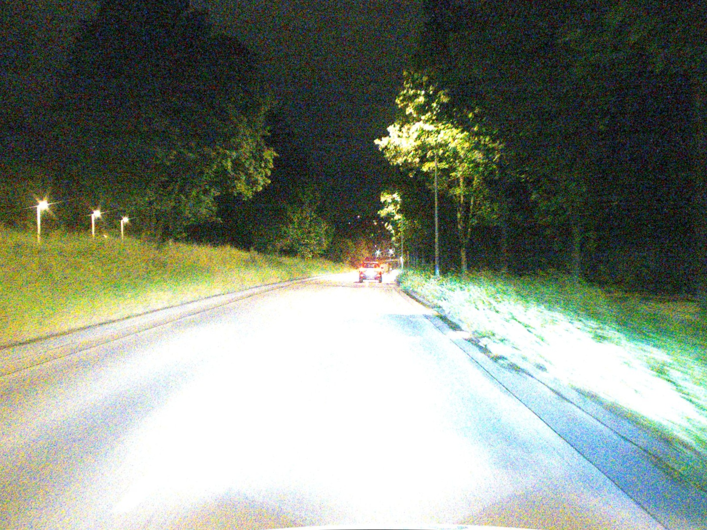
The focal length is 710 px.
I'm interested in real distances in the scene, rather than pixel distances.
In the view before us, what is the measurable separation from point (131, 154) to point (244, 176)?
21.9 feet

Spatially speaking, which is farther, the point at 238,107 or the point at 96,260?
the point at 238,107

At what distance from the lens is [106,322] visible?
14.8 meters

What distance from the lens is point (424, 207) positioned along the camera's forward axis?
43791 millimetres

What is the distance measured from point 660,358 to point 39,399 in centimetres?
634

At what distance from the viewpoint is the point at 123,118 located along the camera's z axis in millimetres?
25262

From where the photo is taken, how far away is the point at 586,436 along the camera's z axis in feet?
20.8

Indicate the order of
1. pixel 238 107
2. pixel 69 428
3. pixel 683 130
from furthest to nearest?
1. pixel 238 107
2. pixel 683 130
3. pixel 69 428

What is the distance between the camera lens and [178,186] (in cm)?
2913

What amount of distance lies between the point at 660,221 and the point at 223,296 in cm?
1554

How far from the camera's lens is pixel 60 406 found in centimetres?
735

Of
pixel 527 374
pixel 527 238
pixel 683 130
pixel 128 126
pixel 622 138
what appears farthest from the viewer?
pixel 527 238

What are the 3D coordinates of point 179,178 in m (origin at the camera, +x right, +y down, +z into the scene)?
(-6.81, -3.21, 28.07)

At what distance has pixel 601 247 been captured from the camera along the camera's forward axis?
36.7 m

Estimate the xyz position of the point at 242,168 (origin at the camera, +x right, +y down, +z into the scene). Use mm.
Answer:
(-4809, -3958, 30999)

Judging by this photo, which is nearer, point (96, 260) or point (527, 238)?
point (96, 260)

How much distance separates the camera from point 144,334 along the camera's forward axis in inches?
561

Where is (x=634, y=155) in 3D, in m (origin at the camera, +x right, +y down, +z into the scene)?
(8.10, -3.01, 20.35)

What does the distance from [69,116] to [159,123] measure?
14.0 feet

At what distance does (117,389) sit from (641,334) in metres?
5.70

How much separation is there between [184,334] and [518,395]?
8.19 metres

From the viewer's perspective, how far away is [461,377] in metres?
9.50
